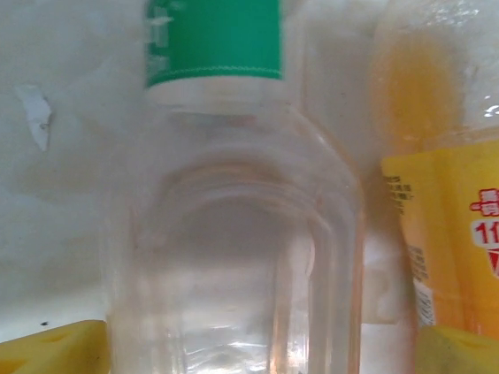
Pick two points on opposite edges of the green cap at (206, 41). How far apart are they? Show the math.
Physical size ≈ 2.9 cm
Edges: (147, 42), (281, 41)
Apparent size = √((281 - 147)² + (42 - 41)²) = 134 px
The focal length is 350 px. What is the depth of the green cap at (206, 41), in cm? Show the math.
Depth = focal length · physical size / apparent size = 350 · 2.9 / 134 = 7.6 cm
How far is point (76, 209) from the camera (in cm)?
11.1
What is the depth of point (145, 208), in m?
0.12
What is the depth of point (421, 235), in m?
0.10
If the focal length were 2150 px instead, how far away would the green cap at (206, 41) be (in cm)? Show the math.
Depth = focal length · physical size / apparent size = 2150 · 2.9 / 134 = 46.5 cm
